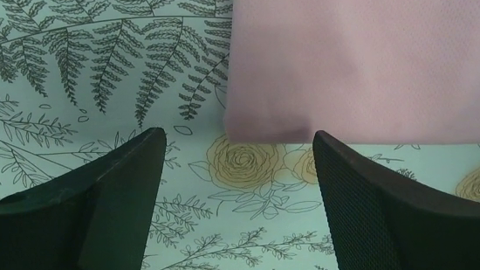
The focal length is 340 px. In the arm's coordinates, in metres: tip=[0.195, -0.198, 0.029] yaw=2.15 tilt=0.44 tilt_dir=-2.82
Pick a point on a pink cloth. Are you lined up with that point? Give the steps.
Pink cloth: at (379, 27)
Going straight down, the gripper lands at: (233, 124)
Error right in the image ≈ 0.062 m
Error up in the image ≈ 0.044 m
Image right, in the arm's axes = (cos(yaw), sin(yaw)) = (cos(2.15), sin(2.15)) = (-0.547, 0.837)
Image up, in the arm's axes = (-sin(yaw), cos(yaw)) = (-0.837, -0.547)
Move = error right · image right + error up · image up = 0.062 · (-0.547, 0.837) + 0.044 · (-0.837, -0.547) = (-0.071, 0.028) m
Goal = tip + move = (0.195, -0.198) + (-0.071, 0.028) = (0.124, -0.170) m
Distance to move = √((-0.071)² + 0.028²) = 0.076 m
Lined up (within 0.02 m)? 0.076 ≥ 0.02, so no
